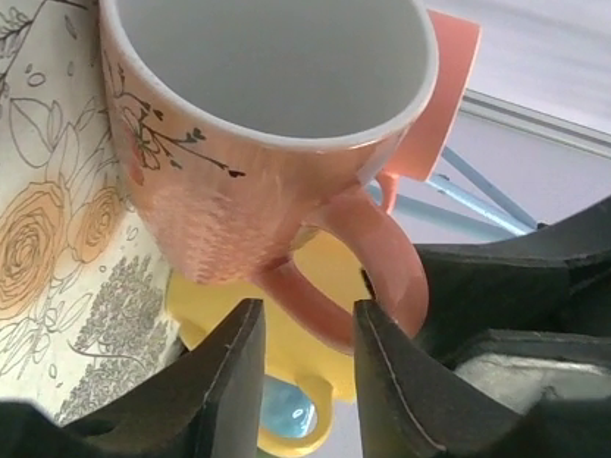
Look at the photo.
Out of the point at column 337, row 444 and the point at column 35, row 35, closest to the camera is the point at column 35, row 35.
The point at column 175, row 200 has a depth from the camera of 0.160 metres.
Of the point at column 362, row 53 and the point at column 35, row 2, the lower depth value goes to the point at column 35, row 2.
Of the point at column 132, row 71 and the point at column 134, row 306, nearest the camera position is the point at column 132, row 71.
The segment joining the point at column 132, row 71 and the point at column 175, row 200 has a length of 0.038 metres.
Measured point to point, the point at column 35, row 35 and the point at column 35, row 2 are 0.007 metres apart.
